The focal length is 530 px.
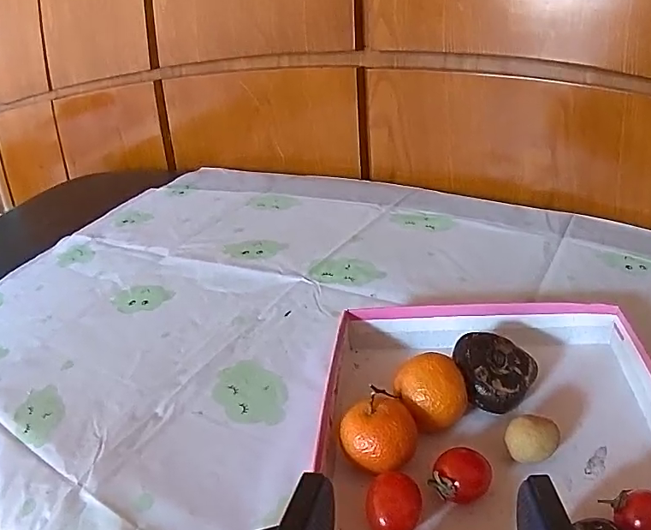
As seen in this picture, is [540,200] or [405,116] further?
[405,116]

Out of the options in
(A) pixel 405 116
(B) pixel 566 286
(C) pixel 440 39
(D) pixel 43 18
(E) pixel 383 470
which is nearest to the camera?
(E) pixel 383 470

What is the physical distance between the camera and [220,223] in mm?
588

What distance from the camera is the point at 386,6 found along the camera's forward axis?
0.568 m

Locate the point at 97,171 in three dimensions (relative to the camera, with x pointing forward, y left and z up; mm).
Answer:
(1017, 480, 205)

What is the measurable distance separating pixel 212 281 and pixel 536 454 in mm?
324

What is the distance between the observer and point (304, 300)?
0.420 m

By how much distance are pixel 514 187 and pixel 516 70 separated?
14.0 cm

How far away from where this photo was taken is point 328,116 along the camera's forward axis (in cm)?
67.7

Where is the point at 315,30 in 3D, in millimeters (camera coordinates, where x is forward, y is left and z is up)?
(632, 24, 303)

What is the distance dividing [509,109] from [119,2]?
0.676m

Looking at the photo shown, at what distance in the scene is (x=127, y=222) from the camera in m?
0.647

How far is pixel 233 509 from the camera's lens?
0.247 m

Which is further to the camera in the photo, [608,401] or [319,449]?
[608,401]

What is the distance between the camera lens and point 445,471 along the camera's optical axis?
223 millimetres

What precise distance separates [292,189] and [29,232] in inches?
16.11

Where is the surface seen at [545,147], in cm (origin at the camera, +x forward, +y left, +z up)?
(54.1, -23.8, 13.8)

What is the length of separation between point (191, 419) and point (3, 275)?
0.431m

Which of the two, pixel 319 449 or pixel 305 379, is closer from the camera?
pixel 319 449

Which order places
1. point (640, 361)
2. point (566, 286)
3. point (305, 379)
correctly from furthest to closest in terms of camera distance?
point (566, 286) > point (305, 379) > point (640, 361)

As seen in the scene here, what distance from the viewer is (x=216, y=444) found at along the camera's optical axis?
291 mm

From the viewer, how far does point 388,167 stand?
662 mm

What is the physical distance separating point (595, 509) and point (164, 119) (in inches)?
33.06
